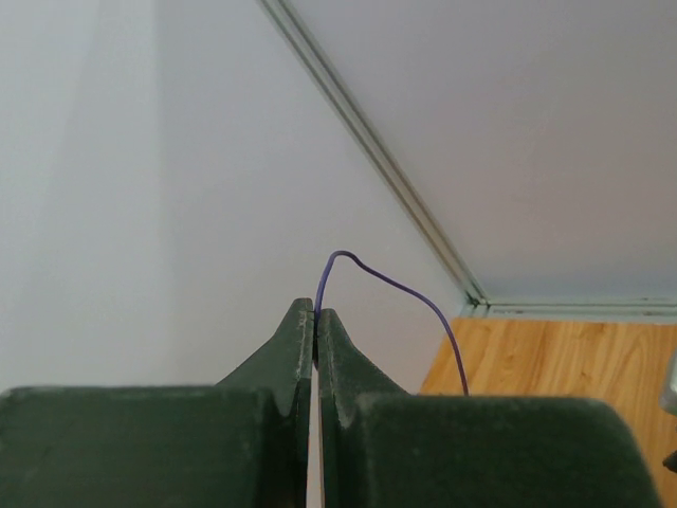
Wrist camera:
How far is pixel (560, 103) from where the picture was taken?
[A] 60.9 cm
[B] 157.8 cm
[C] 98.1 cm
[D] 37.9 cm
[A] 60.9 cm
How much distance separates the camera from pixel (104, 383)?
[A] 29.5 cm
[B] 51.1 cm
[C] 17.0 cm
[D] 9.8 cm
[B] 51.1 cm
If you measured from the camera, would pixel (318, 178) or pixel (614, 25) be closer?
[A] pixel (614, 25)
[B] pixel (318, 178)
[A] pixel (614, 25)
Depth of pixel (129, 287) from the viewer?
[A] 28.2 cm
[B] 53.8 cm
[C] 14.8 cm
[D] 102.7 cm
[B] 53.8 cm
